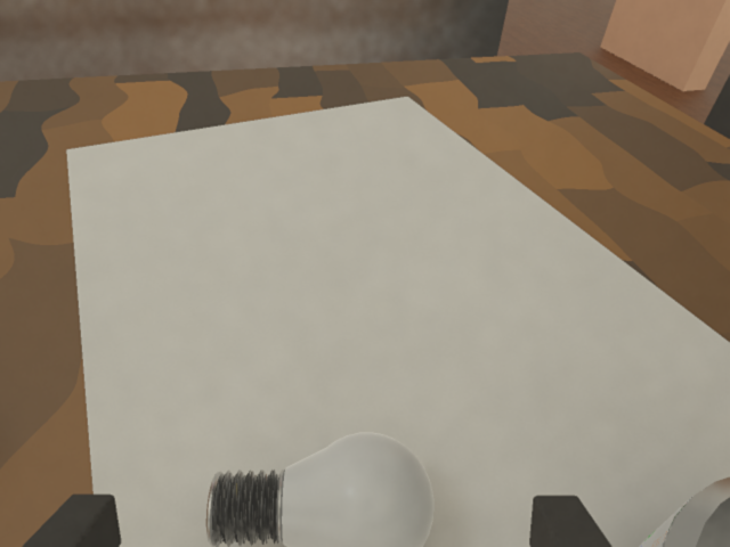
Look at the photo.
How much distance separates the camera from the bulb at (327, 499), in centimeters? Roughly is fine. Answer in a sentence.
The camera sees the bulb at (327, 499) at a depth of 11 centimeters.
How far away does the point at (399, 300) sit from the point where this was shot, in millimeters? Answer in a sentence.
The range from the camera to the point at (399, 300) is 198 millimeters.
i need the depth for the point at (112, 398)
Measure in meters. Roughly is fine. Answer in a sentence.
The z-distance from the camera to the point at (112, 398) is 0.16 meters.
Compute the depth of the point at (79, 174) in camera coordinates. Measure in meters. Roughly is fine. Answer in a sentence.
From the lens, the point at (79, 174) is about 0.26 meters away.
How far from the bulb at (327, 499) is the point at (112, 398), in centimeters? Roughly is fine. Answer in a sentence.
Going straight from the point at (112, 398) to the bulb at (327, 499) covers 9 centimeters.
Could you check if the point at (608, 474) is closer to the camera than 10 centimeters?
No
